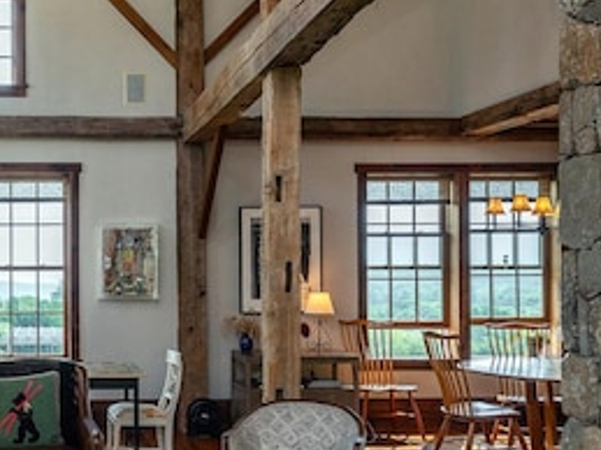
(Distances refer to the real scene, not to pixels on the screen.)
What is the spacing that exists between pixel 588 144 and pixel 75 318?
497 centimetres

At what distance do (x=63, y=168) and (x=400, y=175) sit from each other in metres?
3.22

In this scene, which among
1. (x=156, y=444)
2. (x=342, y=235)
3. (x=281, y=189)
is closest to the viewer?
(x=281, y=189)

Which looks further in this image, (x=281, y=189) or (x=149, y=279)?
(x=149, y=279)

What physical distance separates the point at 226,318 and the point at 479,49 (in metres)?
3.35

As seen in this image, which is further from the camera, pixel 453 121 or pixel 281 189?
pixel 453 121

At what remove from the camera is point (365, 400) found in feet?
26.8

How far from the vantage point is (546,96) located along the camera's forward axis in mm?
7368

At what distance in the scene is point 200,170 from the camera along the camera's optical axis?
27.5ft

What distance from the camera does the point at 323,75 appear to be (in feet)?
28.5

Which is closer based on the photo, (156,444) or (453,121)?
(156,444)

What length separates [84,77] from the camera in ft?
26.9

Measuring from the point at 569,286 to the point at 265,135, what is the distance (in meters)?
1.87

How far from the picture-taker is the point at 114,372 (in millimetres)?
6718

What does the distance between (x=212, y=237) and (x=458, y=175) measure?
245cm

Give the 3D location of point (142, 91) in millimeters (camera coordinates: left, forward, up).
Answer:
(1496, 8323, 1254)

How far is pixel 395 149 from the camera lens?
8.86 meters

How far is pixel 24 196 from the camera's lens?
809cm

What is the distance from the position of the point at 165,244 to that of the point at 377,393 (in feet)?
7.66

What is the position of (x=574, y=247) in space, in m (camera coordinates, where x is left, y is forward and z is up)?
(-1.37, 4.89, -0.12)

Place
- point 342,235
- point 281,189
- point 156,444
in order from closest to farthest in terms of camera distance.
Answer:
point 281,189
point 156,444
point 342,235

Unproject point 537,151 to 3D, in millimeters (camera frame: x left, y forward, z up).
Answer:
(-2202, 9096, 681)

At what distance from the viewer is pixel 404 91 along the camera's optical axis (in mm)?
8866
